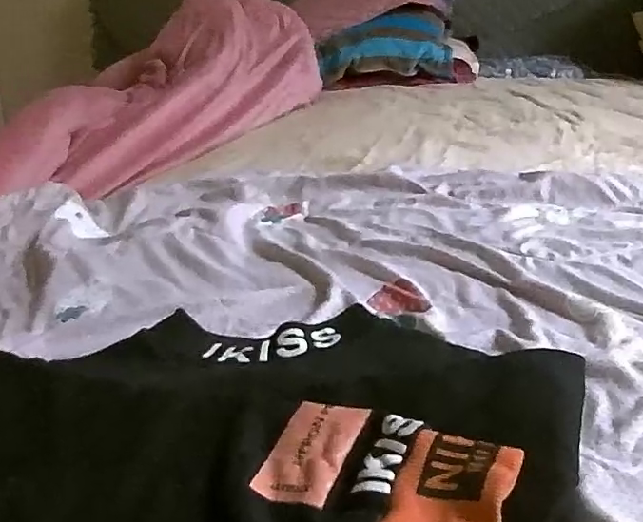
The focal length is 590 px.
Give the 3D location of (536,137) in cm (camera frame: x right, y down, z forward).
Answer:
(36.2, -22.7, 95.5)

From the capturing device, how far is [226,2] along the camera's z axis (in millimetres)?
1464

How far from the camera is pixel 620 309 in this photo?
1.300 ft

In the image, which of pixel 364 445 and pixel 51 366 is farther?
pixel 51 366

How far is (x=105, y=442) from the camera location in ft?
0.99

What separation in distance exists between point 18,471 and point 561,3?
2.02 m

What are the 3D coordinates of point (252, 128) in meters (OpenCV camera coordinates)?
(-0.158, -0.298, 1.283)

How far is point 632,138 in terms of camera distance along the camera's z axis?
3.078 feet

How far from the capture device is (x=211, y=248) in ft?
1.92

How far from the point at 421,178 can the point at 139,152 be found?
1.861 ft

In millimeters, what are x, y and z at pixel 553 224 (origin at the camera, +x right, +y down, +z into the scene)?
(225, -42, 545)

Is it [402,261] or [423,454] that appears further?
[402,261]

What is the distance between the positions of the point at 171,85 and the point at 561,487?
1178mm

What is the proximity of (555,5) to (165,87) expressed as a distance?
1323 mm

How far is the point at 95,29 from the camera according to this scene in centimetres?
217.3

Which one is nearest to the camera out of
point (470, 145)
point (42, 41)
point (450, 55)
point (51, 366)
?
point (51, 366)

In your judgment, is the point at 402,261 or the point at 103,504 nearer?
the point at 103,504

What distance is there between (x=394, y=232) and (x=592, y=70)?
1519mm

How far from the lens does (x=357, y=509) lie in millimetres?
239

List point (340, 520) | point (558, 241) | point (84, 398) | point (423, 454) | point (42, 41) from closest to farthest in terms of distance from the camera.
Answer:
point (340, 520)
point (423, 454)
point (84, 398)
point (558, 241)
point (42, 41)

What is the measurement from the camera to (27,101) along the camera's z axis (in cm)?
251.5

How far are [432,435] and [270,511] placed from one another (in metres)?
0.09

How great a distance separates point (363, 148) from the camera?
97.9 centimetres
